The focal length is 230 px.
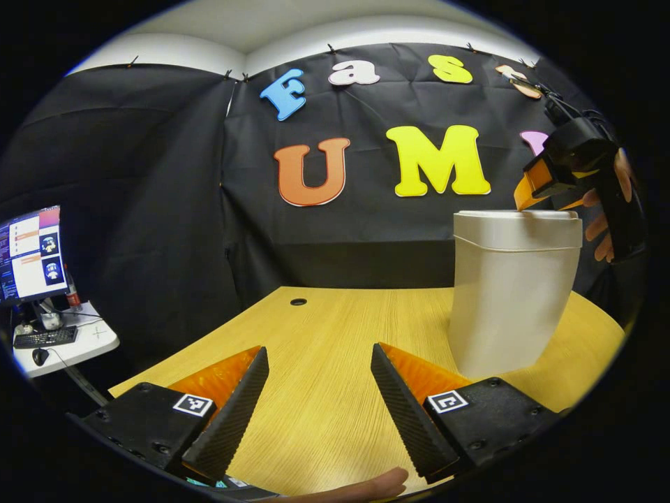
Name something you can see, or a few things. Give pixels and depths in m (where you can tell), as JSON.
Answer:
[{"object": "computer screen", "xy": [26, 252]}, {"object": "tall white plastic garbage bin", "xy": [512, 293], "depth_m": 0.203}, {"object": "light wooden tabletop", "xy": [325, 336], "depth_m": 0.425}, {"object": "small white side table", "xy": [76, 346]}]

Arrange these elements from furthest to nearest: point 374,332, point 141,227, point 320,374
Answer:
point 141,227, point 374,332, point 320,374

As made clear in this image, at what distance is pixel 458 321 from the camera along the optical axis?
0.304 meters

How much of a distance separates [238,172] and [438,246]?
31.72 inches

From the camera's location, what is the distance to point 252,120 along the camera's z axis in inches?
30.29

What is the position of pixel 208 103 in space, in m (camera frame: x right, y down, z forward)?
(-0.542, -0.754, 0.650)

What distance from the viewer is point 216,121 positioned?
719 millimetres

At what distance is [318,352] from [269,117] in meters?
0.984

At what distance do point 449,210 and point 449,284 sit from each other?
269 mm

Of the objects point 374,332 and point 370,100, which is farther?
point 370,100

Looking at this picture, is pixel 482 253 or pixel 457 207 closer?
pixel 482 253

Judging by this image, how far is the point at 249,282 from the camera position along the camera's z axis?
883 millimetres

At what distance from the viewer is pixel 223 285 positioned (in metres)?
0.824

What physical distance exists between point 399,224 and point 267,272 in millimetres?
545

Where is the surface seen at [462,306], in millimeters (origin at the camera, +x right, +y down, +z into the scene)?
(199, 94, 296)

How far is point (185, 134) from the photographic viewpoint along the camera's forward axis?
604mm

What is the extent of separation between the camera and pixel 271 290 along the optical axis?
87.0 cm

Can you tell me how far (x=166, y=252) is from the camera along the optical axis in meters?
0.601
